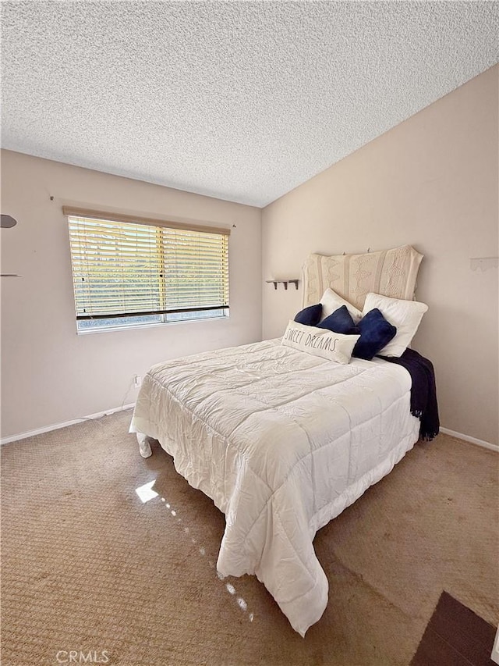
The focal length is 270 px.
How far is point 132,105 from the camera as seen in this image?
1.81 metres

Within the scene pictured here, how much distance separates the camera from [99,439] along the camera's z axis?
91.8 inches

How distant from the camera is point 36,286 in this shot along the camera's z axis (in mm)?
2318

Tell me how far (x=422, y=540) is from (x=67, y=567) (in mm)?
1714

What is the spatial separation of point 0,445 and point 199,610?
2.16 meters

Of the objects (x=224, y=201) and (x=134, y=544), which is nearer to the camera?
(x=134, y=544)

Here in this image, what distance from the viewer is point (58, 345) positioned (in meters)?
2.47

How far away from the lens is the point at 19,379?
7.50 ft

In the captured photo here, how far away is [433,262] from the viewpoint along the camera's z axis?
2.31 m

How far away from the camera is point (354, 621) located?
1.04 metres

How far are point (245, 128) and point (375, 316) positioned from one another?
6.07ft

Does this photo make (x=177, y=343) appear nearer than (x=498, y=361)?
No

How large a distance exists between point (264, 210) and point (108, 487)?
3541 mm

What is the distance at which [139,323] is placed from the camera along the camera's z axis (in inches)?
117

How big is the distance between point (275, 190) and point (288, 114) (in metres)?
1.28

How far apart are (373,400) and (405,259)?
1.49m

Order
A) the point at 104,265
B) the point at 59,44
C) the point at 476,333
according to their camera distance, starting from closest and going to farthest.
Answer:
the point at 59,44 → the point at 476,333 → the point at 104,265

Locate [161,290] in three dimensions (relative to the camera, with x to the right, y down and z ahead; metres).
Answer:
(-0.99, -0.48, 3.04)

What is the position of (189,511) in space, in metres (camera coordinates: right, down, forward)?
(-0.35, 1.02, 1.57)

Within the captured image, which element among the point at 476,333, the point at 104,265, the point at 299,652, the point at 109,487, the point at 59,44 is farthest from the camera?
the point at 104,265

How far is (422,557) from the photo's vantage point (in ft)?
4.23

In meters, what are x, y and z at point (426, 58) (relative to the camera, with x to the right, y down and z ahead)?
(1.13, -1.75, 1.74)

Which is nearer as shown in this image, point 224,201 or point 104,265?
point 104,265
